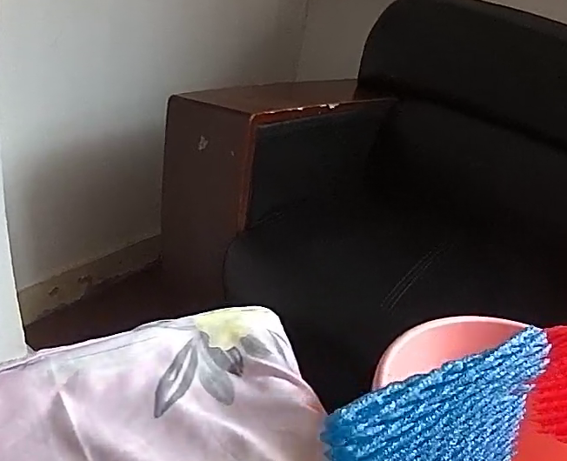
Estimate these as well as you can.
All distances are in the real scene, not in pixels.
how far away is the spot at (499, 105) from the spot at (13, 439)
Reply in plain English. The distance separating the spot at (13, 439) and the spot at (499, 105) is roughly 105.3 cm.
From this vantage point, how far off is the spot at (10, 167)? Reply in plain English. The range from the camera to the spot at (10, 167) is 102.5 cm.
Say the depth of the spot at (394, 303). Reply in plain English. Relative to the camera, the spot at (394, 303) sits at a depth of 70.4 cm.
Report the point-to-point distance between the spot at (250, 17) and the spot at (10, 167). Reply in plain English. distance from the spot at (250, 17) to the spot at (10, 167) is roughly 73.7 cm
